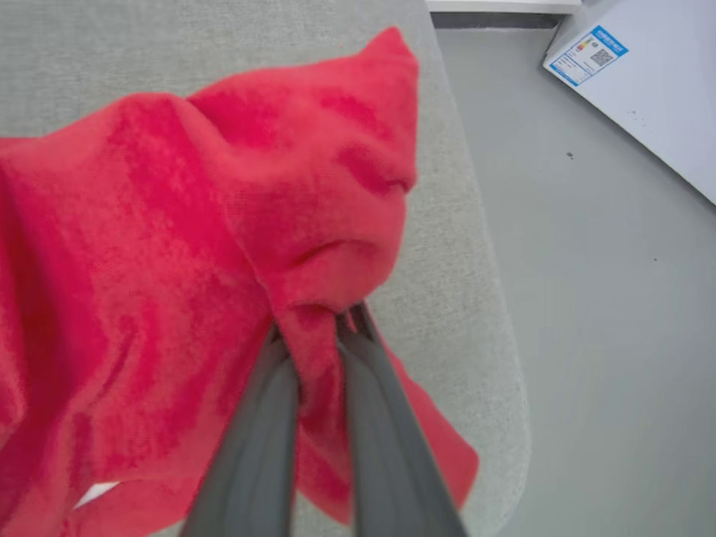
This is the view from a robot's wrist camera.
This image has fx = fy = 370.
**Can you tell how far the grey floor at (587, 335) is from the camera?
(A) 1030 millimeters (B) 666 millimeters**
B

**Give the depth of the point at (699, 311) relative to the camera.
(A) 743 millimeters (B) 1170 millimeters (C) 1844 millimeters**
A

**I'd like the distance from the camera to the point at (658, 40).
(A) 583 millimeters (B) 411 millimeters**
A

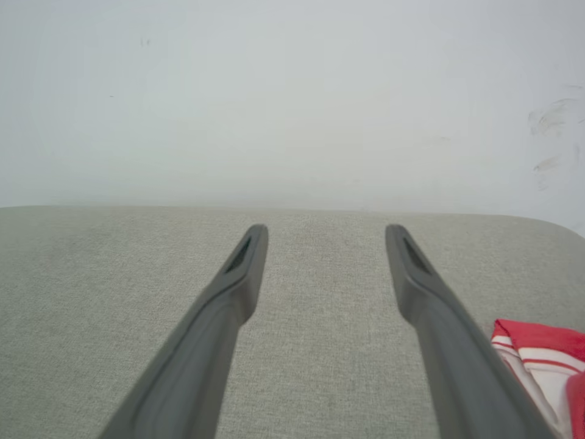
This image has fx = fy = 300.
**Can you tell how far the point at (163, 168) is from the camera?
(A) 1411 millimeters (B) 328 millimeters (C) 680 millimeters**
C

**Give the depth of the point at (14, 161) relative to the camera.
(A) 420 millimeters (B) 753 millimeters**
B

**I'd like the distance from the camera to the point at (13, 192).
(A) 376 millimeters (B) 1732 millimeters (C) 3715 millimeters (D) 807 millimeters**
D

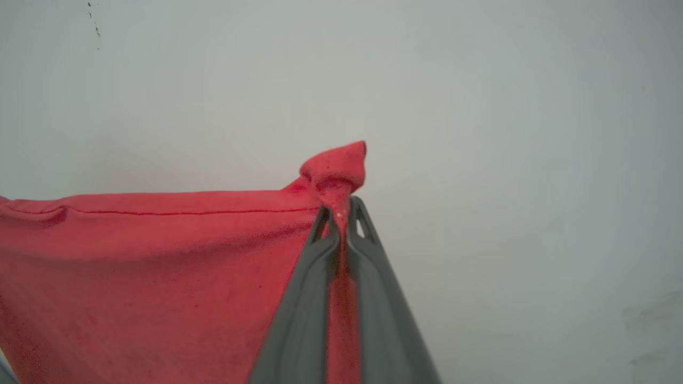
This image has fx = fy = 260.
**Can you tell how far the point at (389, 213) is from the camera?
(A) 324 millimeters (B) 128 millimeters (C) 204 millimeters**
A

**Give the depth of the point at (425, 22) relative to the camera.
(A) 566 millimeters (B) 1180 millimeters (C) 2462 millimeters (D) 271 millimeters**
D

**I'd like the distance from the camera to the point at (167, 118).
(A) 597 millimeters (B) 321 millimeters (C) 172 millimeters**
B

